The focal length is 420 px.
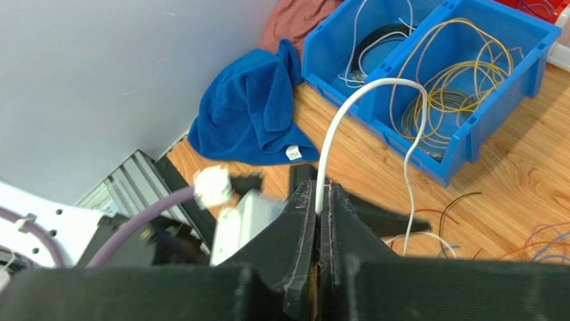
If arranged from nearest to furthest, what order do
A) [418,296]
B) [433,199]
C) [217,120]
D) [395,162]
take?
1. [418,296]
2. [433,199]
3. [395,162]
4. [217,120]

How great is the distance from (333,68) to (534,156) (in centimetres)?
35.2

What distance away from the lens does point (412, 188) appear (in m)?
0.597

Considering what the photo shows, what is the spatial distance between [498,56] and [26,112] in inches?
29.63

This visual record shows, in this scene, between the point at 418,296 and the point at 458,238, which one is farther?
the point at 458,238

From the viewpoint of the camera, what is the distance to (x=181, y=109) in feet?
2.821

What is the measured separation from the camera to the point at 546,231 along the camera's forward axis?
50.4cm

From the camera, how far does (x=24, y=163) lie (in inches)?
29.21

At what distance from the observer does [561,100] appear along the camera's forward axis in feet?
1.848

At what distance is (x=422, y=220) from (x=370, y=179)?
287 millimetres

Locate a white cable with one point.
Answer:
(366,87)

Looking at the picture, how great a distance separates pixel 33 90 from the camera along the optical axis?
680 millimetres

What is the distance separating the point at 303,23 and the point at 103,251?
611 millimetres

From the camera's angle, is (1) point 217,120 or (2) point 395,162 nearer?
(2) point 395,162

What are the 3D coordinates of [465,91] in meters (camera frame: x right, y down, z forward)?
(0.282, -0.106, 0.620)

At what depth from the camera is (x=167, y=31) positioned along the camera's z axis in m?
0.743

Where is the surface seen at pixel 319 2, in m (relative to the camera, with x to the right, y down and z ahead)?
(0.065, -0.293, 0.755)

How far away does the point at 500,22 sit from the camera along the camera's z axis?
1.829 ft
